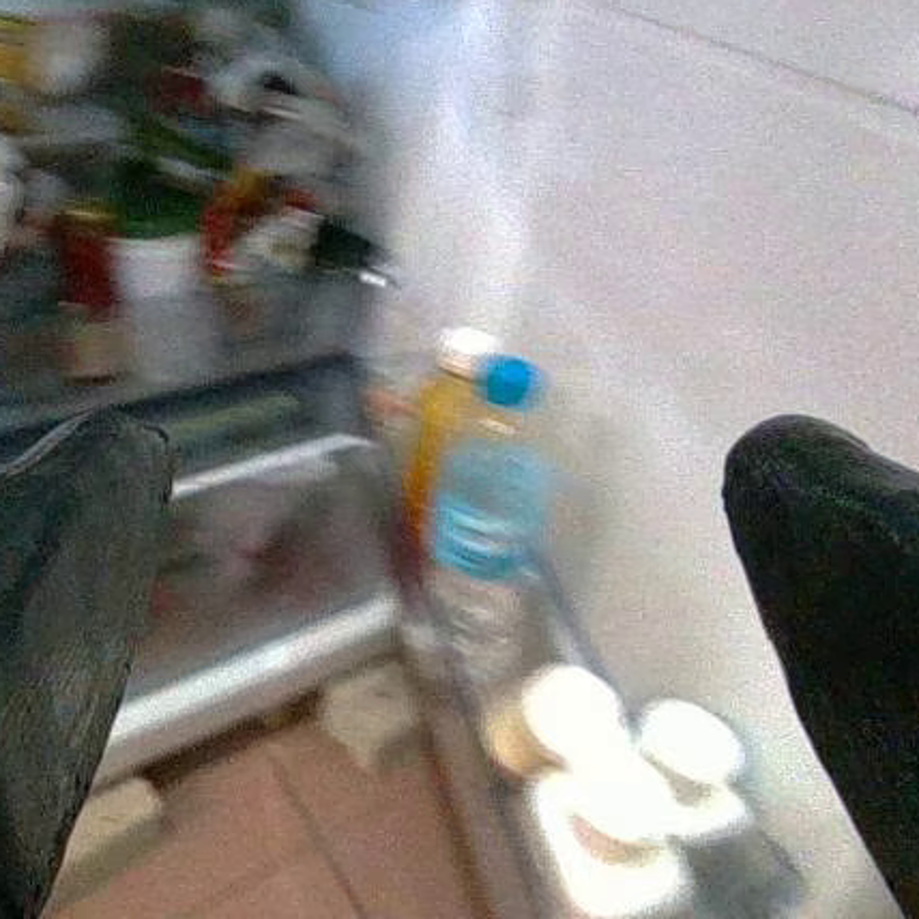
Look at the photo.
**Question:** Does the blue-capped bottle near (492, 490) fit in 140 mm of space side to side?
**Answer:** Yes

